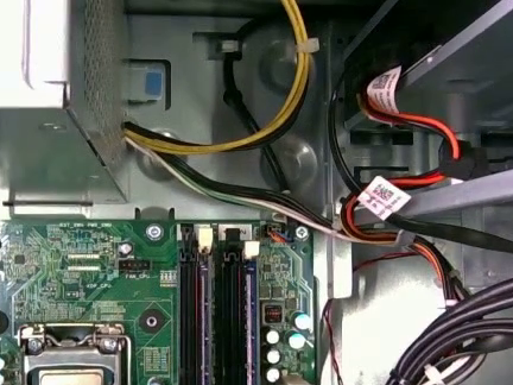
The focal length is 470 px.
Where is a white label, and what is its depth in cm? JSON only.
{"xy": [381, 197], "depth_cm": 16.1}
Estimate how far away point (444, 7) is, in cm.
15.4
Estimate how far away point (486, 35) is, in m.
0.138
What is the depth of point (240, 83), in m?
0.245
